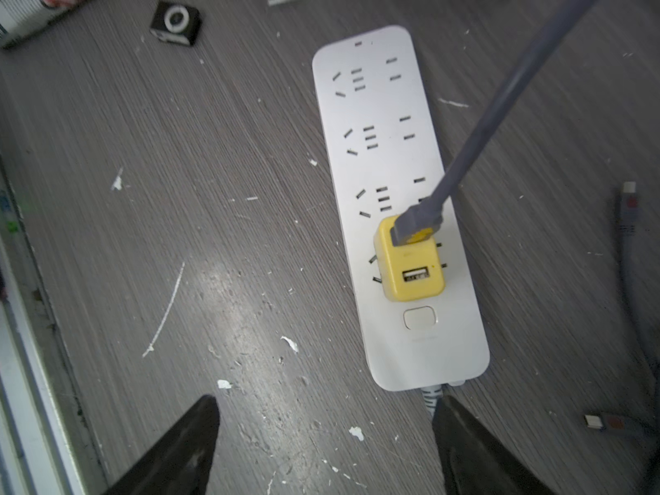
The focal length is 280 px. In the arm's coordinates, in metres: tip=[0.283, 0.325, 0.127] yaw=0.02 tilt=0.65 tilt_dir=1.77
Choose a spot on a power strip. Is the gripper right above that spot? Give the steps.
Power strip: pixel (424, 339)
Going straight down, the gripper lands at: (353, 352)
Gap right in the image ≈ 0.045 m
Gap up in the image ≈ 0.013 m
Image right, in the arm's axes = (cos(yaw), sin(yaw)) = (cos(0.02), sin(0.02)) = (1.000, 0.020)
Image up, in the arm's axes = (-sin(yaw), cos(yaw)) = (-0.020, 1.000)
Move = gap right · image right + gap up · image up = 0.045 · (1.000, 0.020) + 0.013 · (-0.020, 1.000) = (0.045, 0.014) m
Goal = tip + move = (0.283, 0.325) + (0.045, 0.014) = (0.328, 0.339) m
Distance to move = √(0.045² + 0.014²) = 0.047 m
Lined up (within 0.02 m)? 0.047 ≥ 0.02, so no
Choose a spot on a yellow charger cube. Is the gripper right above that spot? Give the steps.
Yellow charger cube: pixel (410, 267)
Going straight down, the gripper lands at: (353, 352)
Gap right in the image ≈ 0.032 m
Gap up in the image ≈ 0.048 m
Image right, in the arm's axes = (cos(yaw), sin(yaw)) = (cos(0.02), sin(0.02)) = (1.000, 0.020)
Image up, in the arm's axes = (-sin(yaw), cos(yaw)) = (-0.020, 1.000)
Move = gap right · image right + gap up · image up = 0.032 · (1.000, 0.020) + 0.048 · (-0.020, 1.000) = (0.031, 0.049) m
Goal = tip + move = (0.283, 0.325) + (0.031, 0.049) = (0.314, 0.374) m
Distance to move = √(0.031² + 0.049²) = 0.058 m
Lined up (within 0.02 m)? 0.058 ≥ 0.02, so no
